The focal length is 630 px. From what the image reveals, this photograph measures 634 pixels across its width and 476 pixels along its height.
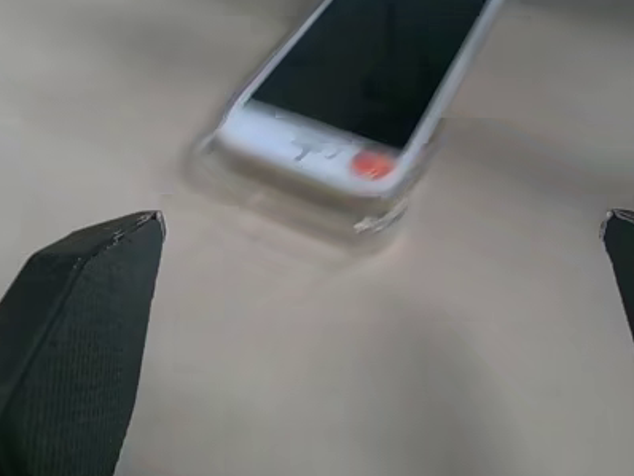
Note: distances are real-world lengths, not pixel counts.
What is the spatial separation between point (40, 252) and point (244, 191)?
0.319 feet

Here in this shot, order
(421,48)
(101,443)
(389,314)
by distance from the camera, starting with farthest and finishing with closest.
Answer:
1. (421,48)
2. (389,314)
3. (101,443)

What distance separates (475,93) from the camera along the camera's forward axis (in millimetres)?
208

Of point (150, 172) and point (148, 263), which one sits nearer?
point (148, 263)

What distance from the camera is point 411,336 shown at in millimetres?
146

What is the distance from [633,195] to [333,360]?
107 mm

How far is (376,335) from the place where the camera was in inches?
5.72

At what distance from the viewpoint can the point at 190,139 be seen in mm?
180

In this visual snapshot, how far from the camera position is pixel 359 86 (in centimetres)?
19.7

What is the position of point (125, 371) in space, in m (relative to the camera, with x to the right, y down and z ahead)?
(-0.025, 0.018, 0.085)

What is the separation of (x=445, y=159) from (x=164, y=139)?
0.082 m

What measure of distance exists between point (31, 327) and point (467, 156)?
0.486ft

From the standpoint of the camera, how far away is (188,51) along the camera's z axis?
0.675 ft

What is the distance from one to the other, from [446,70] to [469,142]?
0.108 feet

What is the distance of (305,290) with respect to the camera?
152 mm

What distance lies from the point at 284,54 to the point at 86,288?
5.93 inches

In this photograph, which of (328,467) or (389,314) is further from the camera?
(389,314)

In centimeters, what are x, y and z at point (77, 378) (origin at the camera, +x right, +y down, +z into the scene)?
(-2.6, 1.5, 7.0)

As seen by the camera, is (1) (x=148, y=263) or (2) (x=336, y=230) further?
(2) (x=336, y=230)

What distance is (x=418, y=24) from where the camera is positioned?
0.224 metres

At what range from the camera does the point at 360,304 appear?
151 mm

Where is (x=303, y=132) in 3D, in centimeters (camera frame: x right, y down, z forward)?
(-0.4, -3.1, 18.2)

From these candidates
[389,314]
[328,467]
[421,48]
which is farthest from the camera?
[421,48]
